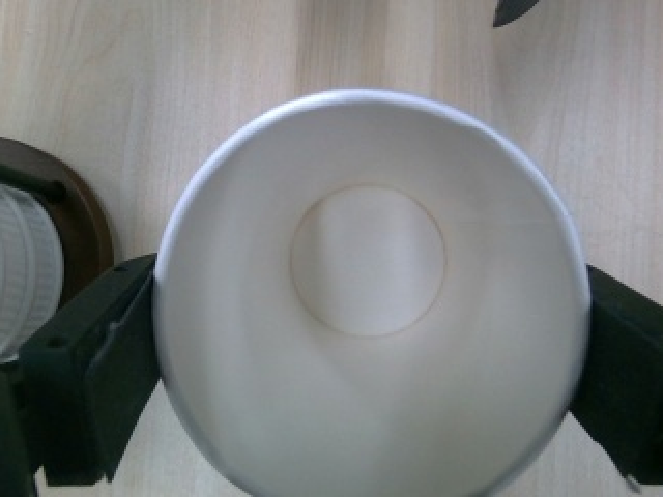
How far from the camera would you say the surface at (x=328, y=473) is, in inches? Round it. 3 inches.
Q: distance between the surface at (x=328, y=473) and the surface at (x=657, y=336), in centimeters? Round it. 6 centimeters.
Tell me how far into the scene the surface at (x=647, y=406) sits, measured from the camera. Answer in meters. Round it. 0.07 meters.
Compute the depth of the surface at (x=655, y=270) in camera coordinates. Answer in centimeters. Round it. 18 centimeters.
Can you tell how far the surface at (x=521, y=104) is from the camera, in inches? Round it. 7 inches.
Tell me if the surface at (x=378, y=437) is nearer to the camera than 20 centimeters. Yes.
